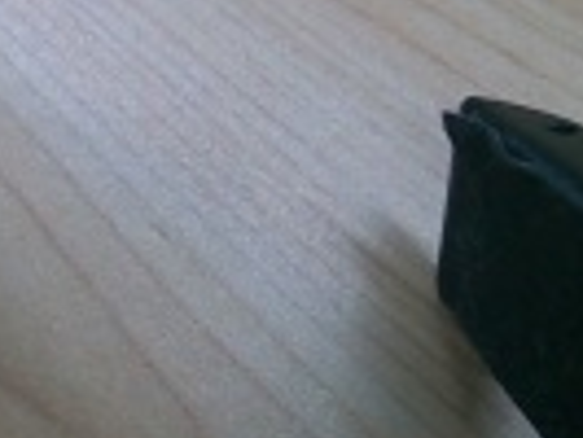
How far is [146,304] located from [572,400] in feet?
0.145

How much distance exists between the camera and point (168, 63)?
0.392 ft

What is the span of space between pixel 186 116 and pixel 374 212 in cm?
2.5

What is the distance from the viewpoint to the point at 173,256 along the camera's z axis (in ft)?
0.360

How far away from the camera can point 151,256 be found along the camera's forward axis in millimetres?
109

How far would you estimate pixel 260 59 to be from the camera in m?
0.122

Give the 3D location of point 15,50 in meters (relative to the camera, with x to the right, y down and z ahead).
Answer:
(-0.035, -0.021, 0.116)

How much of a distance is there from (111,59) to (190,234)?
1.00 inches

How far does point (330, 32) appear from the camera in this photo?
126 millimetres

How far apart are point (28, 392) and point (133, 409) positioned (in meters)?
0.011

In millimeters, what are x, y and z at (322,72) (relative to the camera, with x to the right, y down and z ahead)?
(4, -19, 123)

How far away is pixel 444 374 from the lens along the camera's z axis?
111 mm

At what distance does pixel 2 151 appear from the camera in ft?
0.361

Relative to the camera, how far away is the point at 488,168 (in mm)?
90

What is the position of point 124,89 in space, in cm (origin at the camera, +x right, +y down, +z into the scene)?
(-2.1, -1.6, 11.7)

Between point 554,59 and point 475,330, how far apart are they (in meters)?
0.045

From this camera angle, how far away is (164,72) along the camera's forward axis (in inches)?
4.68

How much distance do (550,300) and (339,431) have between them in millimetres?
31
